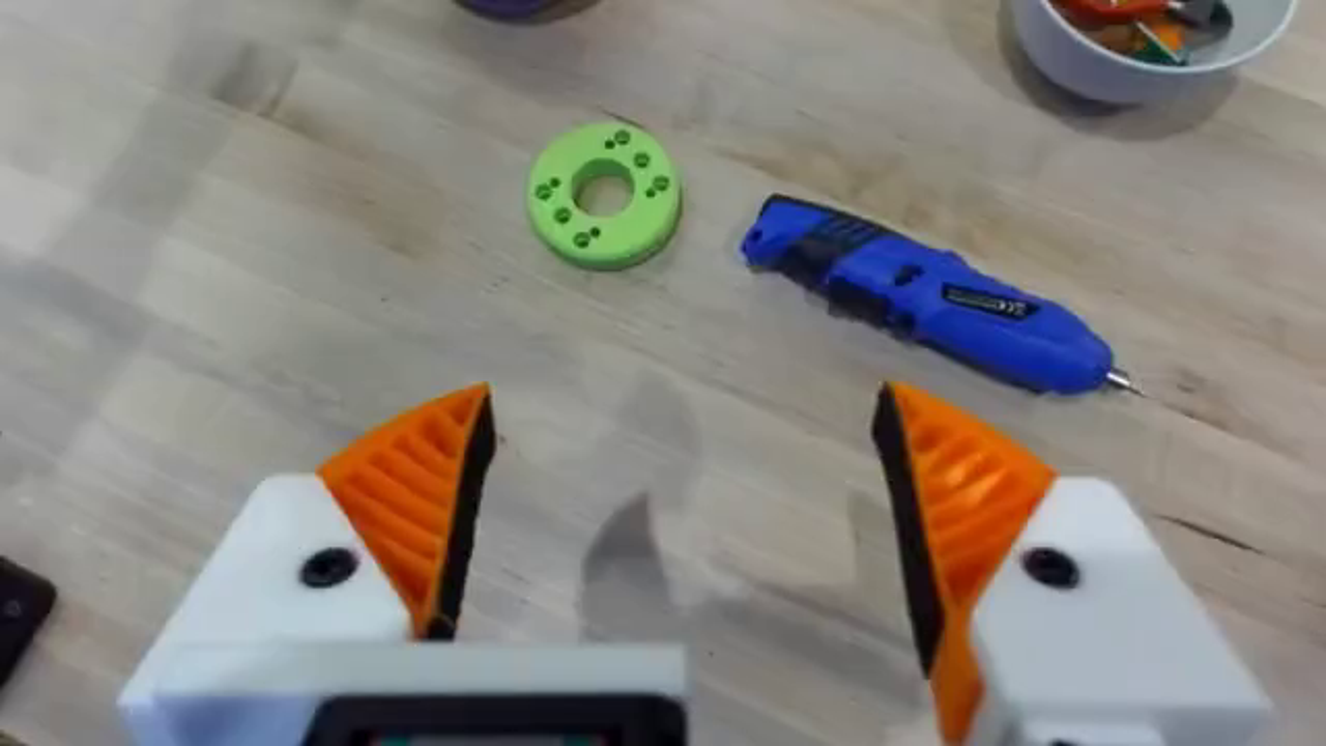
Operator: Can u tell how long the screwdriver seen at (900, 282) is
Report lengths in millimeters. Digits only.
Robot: 231
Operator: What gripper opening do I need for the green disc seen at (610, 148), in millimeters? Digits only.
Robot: 90
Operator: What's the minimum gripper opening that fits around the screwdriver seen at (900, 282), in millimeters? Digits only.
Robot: 49
